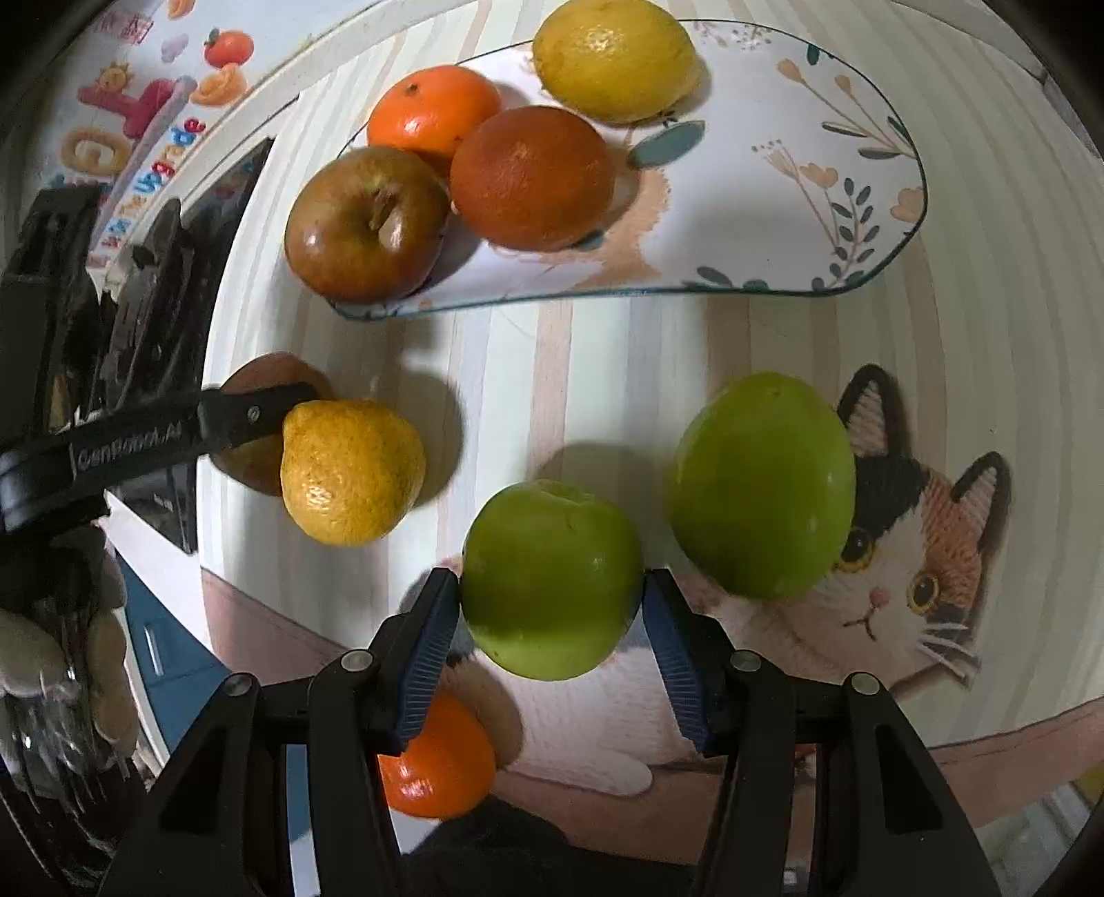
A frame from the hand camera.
the green apple at (553,562) width, estimated (cm):
5
which nearer the brown fruit at (530,179) vs the small orange at (442,773):
brown fruit
